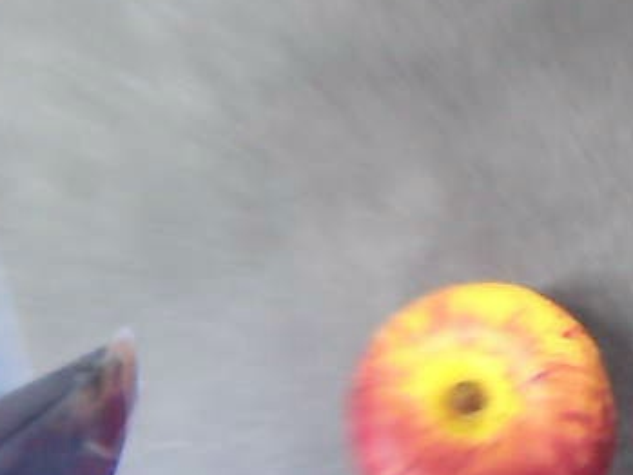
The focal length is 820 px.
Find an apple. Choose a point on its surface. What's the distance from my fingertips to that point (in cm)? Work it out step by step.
Where the fingertips would meet: at (423, 362), depth ≈ 13.4 cm
Apple: at (479, 397), depth ≈ 19.3 cm
Ahead = object depth − fingertip depth = 19.3 − 13.4 = 5.9 cm
Right of the fingertips ≈ 1.3 cm
Down from the fingertips ≈ 2.0 cm
Straight-line distance = √(ahead² + right² + down²) = √(5.9² + 1.3² + 2.0²) = 6.4 cm
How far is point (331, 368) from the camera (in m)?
0.262
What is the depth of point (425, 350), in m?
0.201
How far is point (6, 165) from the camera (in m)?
0.304
